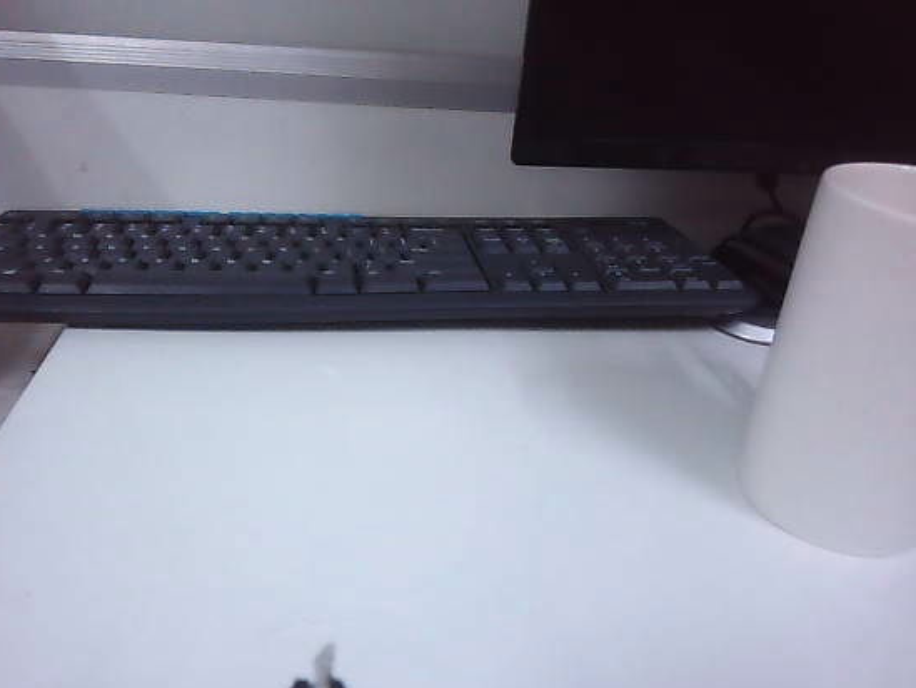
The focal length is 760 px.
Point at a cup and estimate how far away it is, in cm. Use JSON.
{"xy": [841, 359], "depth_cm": 25.0}
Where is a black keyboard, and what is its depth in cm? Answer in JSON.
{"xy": [334, 264], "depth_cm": 42.4}
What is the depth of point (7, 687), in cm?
21.1
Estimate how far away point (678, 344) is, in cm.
41.9
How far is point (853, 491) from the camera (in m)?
0.266
